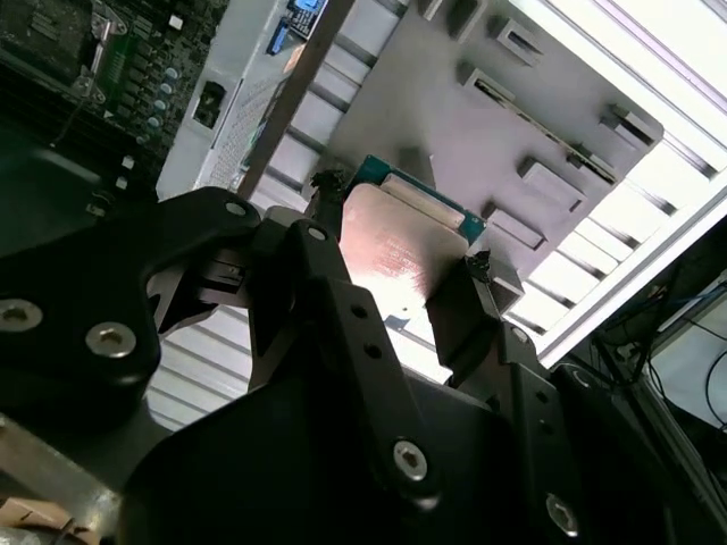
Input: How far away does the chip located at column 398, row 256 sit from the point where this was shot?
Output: Somewhere near 0.150 m.
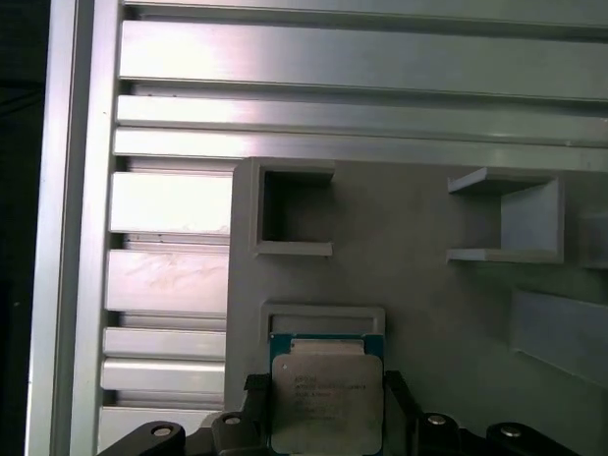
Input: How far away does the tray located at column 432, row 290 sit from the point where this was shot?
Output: Somewhere near 0.193 m.
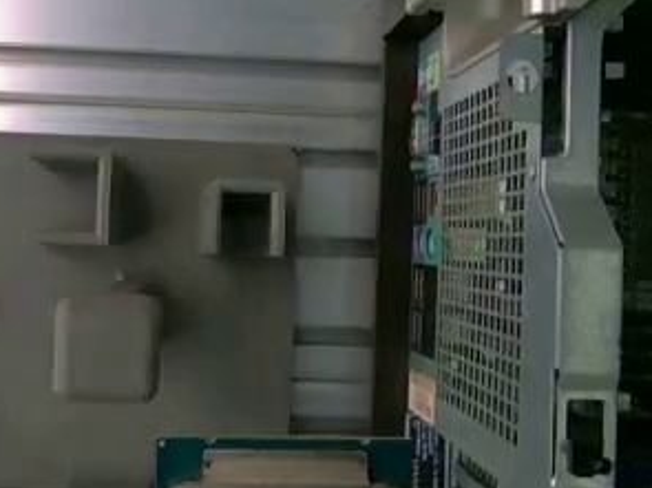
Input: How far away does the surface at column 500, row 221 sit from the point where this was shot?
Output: Somewhere near 0.279 m.
